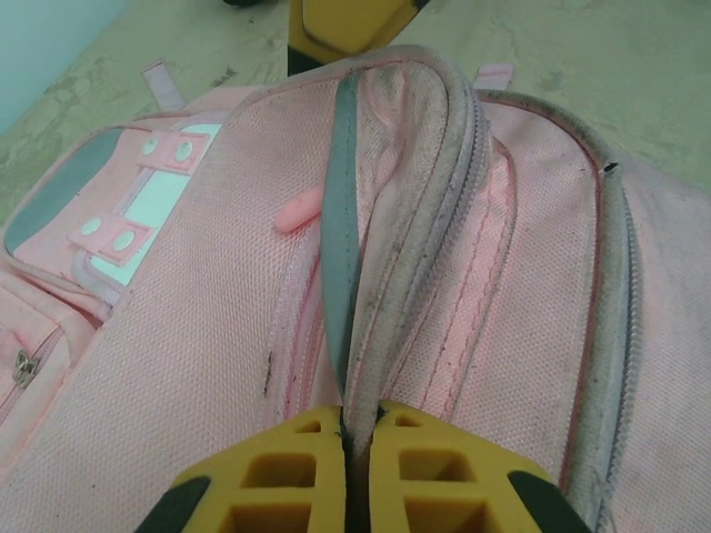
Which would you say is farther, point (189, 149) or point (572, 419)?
point (189, 149)

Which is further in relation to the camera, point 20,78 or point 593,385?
point 20,78

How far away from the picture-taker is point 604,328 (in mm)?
102

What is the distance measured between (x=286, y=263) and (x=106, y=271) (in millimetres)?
119

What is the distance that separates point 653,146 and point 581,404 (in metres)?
0.250

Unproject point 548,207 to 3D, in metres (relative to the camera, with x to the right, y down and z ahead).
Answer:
(0.056, -0.016, 0.122)

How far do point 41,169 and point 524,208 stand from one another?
49.1 cm

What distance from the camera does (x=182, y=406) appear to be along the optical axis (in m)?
0.140

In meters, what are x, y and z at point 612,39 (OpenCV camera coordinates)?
(0.202, -0.174, 0.331)

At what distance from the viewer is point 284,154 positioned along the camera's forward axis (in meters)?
0.167

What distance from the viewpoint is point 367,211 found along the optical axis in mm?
120

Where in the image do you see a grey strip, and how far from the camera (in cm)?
(340,222), 12.3 cm

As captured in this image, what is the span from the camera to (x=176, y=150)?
0.242 m

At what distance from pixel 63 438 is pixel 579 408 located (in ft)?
0.530

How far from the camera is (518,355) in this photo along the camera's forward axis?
0.341 feet

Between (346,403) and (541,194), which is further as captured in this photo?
(541,194)

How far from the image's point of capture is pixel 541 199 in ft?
0.405

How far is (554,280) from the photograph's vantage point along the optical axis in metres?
0.111
